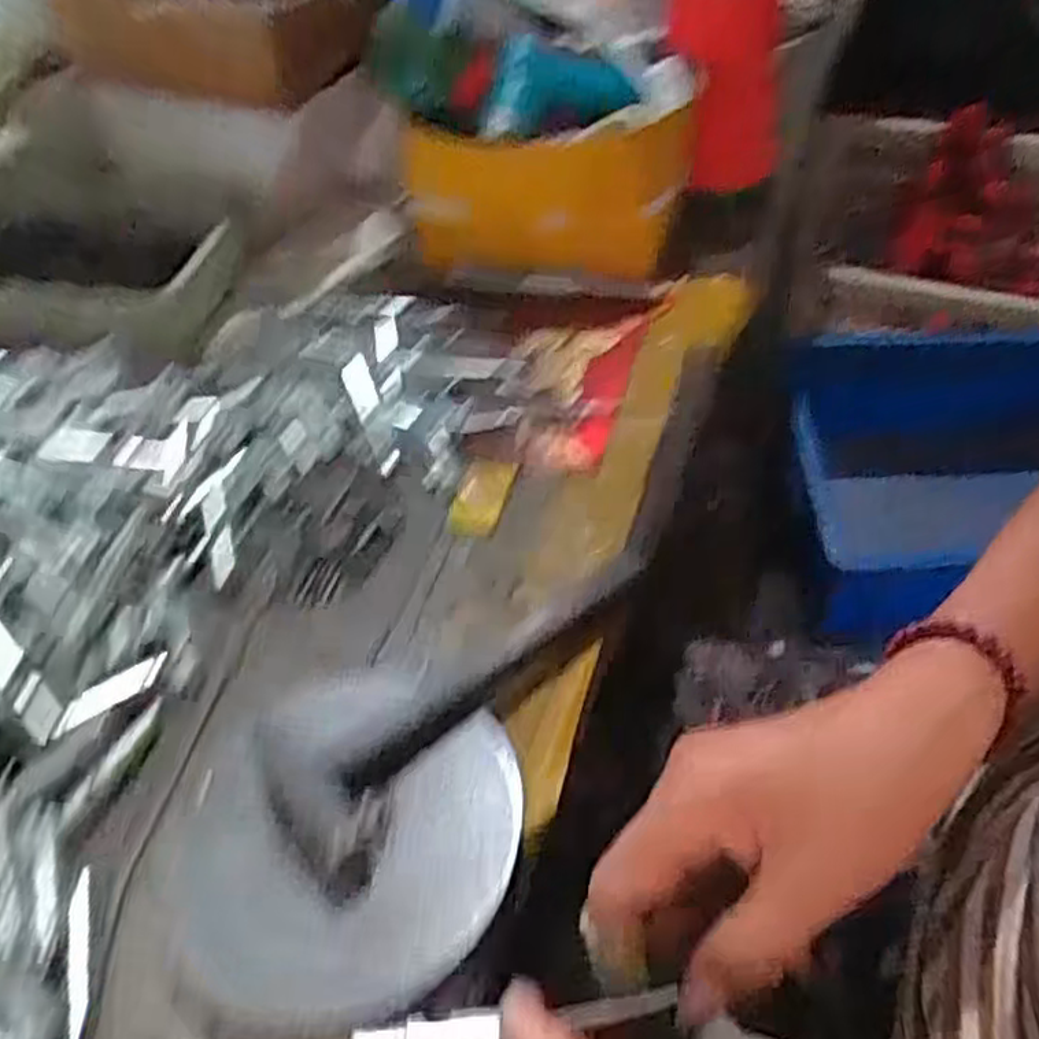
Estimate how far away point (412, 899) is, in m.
0.32
